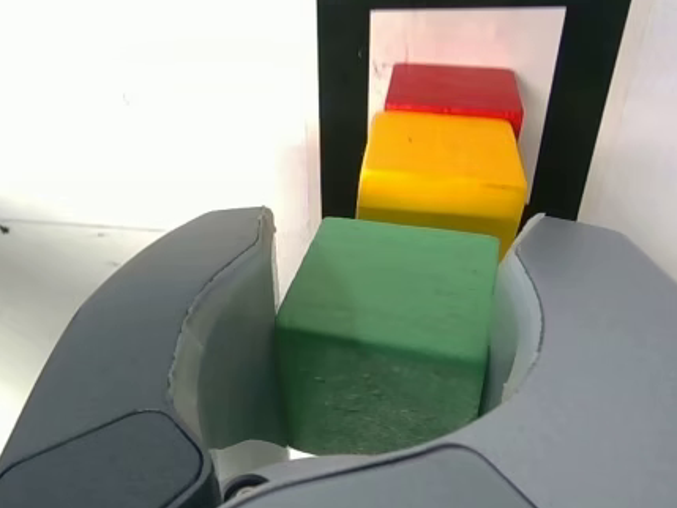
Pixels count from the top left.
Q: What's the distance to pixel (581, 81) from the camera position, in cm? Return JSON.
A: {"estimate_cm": 21.5}
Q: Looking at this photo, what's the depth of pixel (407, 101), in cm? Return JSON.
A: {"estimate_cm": 18.8}
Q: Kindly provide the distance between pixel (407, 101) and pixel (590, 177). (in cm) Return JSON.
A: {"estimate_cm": 8.5}
